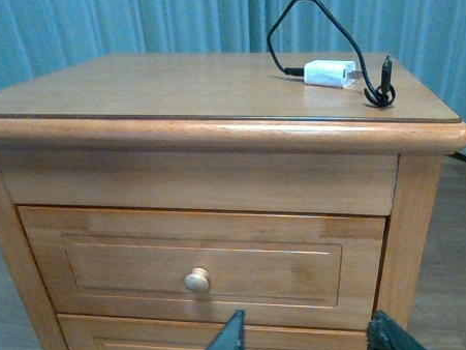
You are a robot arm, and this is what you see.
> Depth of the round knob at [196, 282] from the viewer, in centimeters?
41.7
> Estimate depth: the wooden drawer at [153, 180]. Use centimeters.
38.5
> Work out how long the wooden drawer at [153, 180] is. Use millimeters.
371
